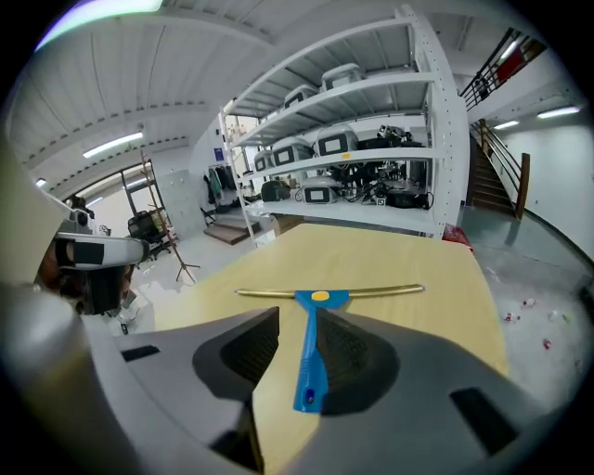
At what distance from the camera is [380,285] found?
8.84 inches

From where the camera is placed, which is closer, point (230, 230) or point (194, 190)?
point (230, 230)

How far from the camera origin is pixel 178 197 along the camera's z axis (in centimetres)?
287.3

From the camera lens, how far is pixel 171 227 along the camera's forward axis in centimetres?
291.4

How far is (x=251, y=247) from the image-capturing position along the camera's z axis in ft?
6.88

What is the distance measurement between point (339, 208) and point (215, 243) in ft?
7.83

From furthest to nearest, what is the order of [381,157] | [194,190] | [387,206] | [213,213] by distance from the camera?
[213,213] → [194,190] → [387,206] → [381,157]

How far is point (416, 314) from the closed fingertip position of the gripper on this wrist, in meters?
0.20

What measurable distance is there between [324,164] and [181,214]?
3.82 meters

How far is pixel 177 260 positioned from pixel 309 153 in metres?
2.77

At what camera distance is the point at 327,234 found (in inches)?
18.42

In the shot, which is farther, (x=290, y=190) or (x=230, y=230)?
(x=230, y=230)

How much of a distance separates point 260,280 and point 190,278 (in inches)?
73.79

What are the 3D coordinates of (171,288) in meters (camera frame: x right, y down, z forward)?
(-1.629, 0.624, 1.415)

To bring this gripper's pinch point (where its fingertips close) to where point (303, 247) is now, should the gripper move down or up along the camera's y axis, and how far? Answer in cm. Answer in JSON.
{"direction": "up", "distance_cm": 3.5}

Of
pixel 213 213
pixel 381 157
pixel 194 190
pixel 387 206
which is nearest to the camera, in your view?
pixel 381 157

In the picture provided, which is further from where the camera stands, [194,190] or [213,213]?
[213,213]

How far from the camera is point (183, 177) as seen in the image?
2.86 m

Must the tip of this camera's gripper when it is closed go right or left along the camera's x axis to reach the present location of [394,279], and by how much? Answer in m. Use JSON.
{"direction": "right", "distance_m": 0.192}

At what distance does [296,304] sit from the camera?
8.85 inches

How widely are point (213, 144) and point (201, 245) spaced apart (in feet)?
10.53

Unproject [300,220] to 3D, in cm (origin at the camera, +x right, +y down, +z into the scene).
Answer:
(5.1, -26.0, 172.9)

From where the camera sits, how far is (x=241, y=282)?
30.4 cm

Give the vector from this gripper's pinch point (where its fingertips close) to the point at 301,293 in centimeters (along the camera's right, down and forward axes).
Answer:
(1.5, 3.5, 11.9)

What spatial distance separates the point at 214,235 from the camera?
8.894 feet

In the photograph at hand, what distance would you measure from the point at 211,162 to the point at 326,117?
3.95 m

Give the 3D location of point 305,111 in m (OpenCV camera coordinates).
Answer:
(0.078, -1.038, 0.884)
